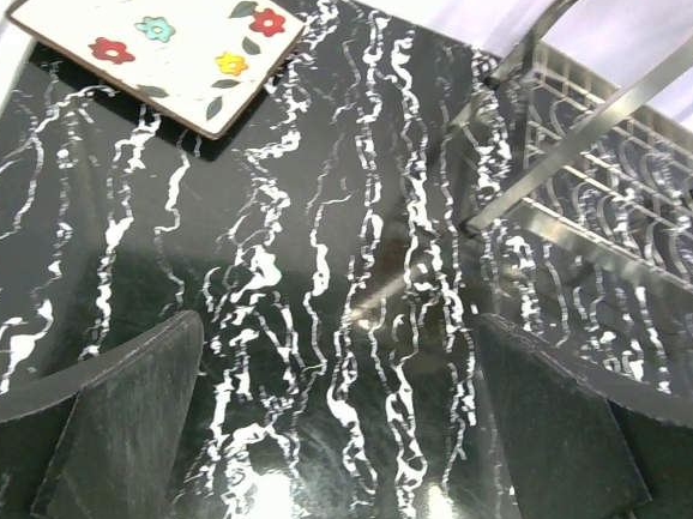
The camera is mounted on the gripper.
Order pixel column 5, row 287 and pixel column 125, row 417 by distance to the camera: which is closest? pixel column 125, row 417
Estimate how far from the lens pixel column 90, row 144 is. 40.7cm
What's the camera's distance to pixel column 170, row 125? 44.3cm
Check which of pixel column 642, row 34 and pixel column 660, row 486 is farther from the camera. pixel column 642, row 34
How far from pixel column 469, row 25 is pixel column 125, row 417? 70.0cm
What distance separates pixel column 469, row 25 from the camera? 65.3cm
